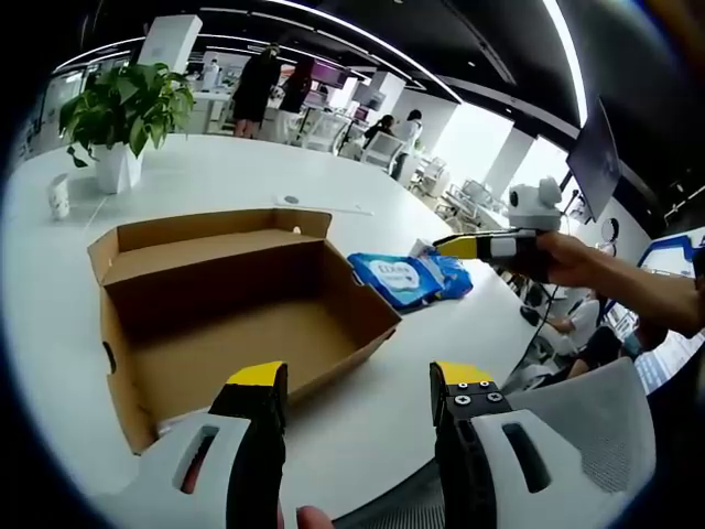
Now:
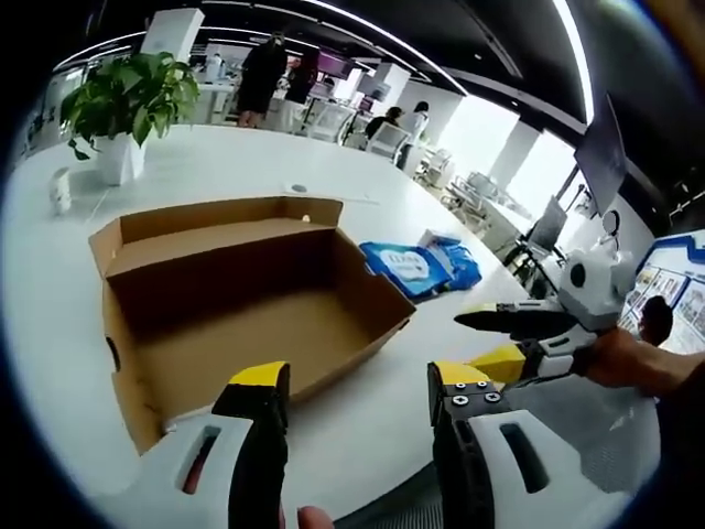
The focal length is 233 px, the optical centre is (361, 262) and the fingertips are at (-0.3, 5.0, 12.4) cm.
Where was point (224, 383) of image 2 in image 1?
[221, 384]
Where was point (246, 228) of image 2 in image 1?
[239, 239]
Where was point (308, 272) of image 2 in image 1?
[298, 283]
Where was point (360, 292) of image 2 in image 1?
[347, 302]
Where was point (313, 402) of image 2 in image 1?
[303, 407]
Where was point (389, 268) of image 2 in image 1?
[378, 278]
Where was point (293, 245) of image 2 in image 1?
[283, 256]
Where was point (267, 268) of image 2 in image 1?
[257, 279]
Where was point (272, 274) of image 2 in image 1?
[262, 285]
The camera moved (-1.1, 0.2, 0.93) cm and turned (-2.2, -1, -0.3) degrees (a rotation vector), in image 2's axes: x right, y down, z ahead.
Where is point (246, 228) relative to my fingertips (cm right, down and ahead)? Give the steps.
In image 1: (239, 239)
Lens distortion: small
Without the rotation = (239, 239) rotated by (2.2, 1, 0.3) degrees = (244, 230)
Disparity in x = 244 − 246 = -2 px, too small to triangulate
Estimated depth ≈ 29.0 cm
Right of the camera ≈ -15.8 cm
Down from the camera ≈ -4.6 cm
Offset = (right, down, depth) − fingertips = (-15.8, -4.6, 29.0) − (-0.3, 5.0, 12.4) = (-15.5, -9.6, 16.6) cm
If I closed now, would that point be between the fingertips? no
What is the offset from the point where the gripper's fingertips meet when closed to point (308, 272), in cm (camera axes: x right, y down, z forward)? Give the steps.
In image 1: (298, 283)
Lens distortion: small
Without the rotation = (298, 283) rotated by (2.2, 1, 0.3) degrees = (302, 274)
Disparity in x = 302 − 308 = -6 px, too small to triangulate
Estimated depth ≈ 32.7 cm
Right of the camera = (x − centre x) × depth / focal length = (308 − 361) × 32.7 / 233 = -7.4 cm
Down from the camera = (y − centre y) × depth / focal length = (272 − 262) × 32.7 / 233 = 1.4 cm
Offset = (right, down, depth) − fingertips = (-7.4, 1.4, 32.7) − (-0.3, 5.0, 12.4) = (-7.1, -3.6, 20.3) cm
If I closed now, would that point be between the fingertips? no
